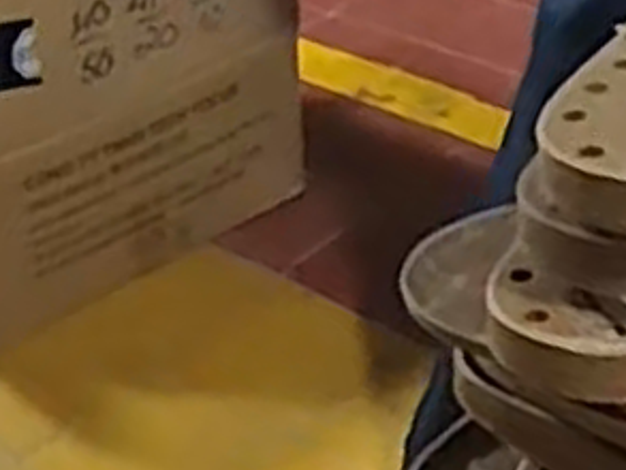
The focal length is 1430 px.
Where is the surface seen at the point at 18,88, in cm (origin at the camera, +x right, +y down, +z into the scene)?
(-30.8, -15.2, 147.4)

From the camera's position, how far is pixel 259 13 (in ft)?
5.510

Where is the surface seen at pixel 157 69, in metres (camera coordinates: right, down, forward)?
(-0.176, -0.187, 1.607)

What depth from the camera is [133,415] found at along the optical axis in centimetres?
146.9

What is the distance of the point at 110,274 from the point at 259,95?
282mm

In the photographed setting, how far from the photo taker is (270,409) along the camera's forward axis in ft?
4.818

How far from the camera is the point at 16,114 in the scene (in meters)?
1.487

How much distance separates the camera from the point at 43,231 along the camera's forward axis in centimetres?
158.5

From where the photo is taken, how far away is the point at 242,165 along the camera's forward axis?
5.741 ft

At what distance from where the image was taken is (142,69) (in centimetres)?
159.4

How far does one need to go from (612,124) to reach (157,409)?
111.5 cm

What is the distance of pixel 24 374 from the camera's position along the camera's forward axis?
150.9 cm

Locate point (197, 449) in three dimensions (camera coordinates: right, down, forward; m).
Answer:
(-0.116, 0.214, 1.447)

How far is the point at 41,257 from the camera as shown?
1.598 meters
